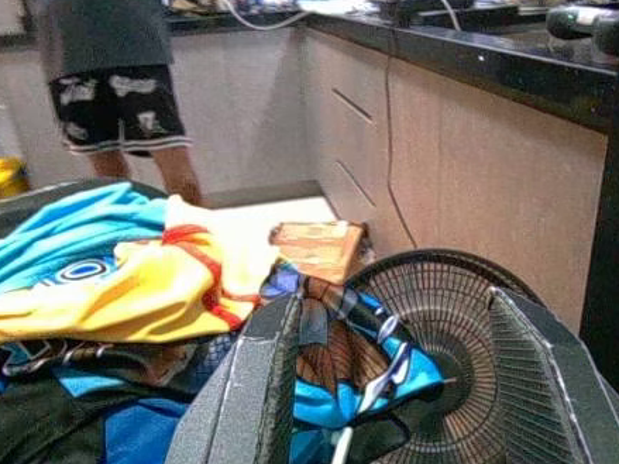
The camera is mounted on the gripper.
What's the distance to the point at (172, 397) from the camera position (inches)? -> 12.2 in
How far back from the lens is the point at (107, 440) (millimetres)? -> 289 mm
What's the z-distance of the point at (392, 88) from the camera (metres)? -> 1.170 m
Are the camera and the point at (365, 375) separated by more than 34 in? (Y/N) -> N
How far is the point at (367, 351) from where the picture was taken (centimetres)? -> 39.3 cm
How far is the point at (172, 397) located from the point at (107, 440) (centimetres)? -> 3.8 cm
